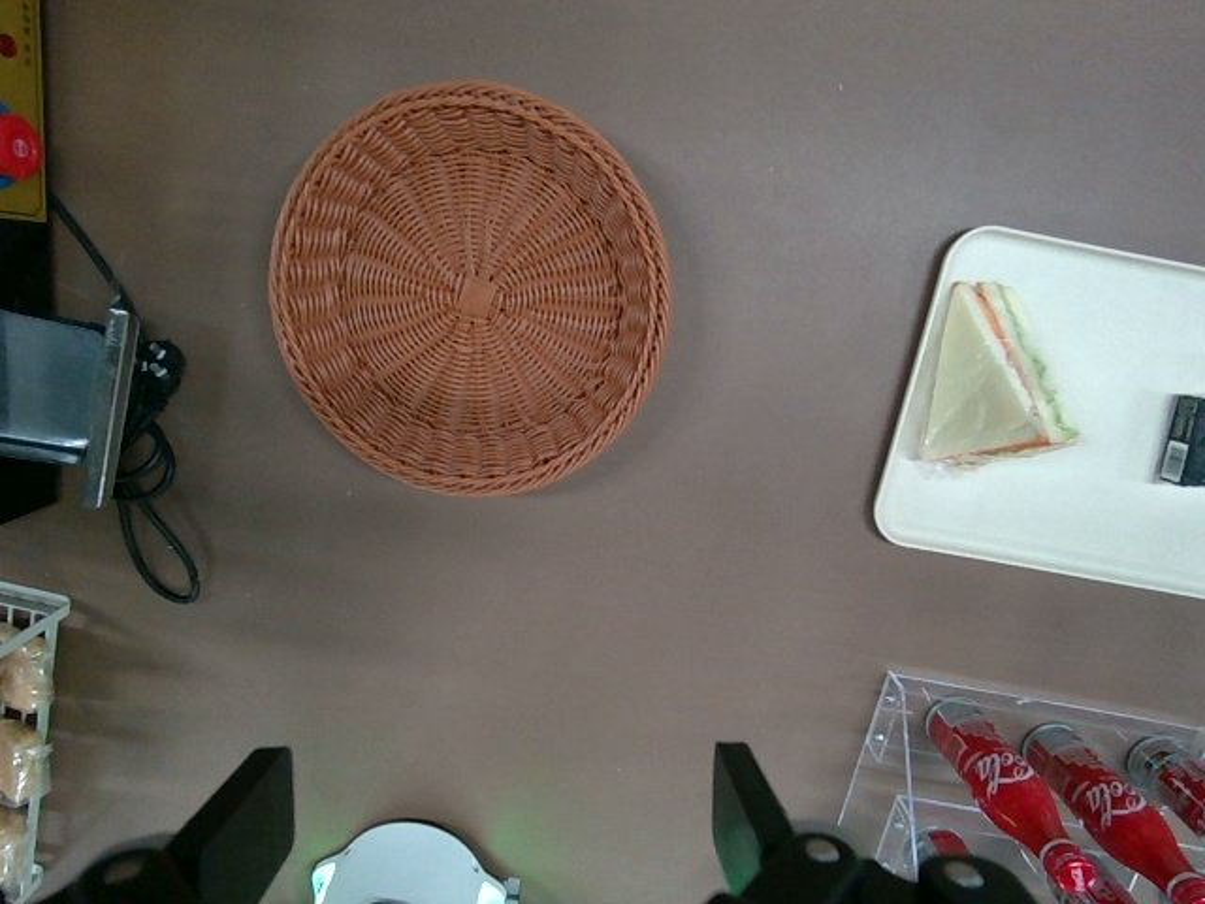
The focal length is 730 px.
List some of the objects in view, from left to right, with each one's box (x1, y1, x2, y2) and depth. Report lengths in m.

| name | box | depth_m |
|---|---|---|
| white plastic basket | [0, 582, 70, 904] | 0.631 |
| round wicker basket | [269, 83, 670, 495] | 0.568 |
| clear plastic bin | [838, 672, 1205, 904] | 0.692 |
| white rectangular tray | [876, 226, 1205, 597] | 0.585 |
| red soda bottle | [915, 827, 972, 863] | 0.672 |
| wrapped sandwich | [921, 282, 1079, 467] | 0.533 |
| red soda bottle | [924, 699, 1096, 893] | 0.569 |
| red soda bottle | [1022, 723, 1205, 904] | 0.570 |

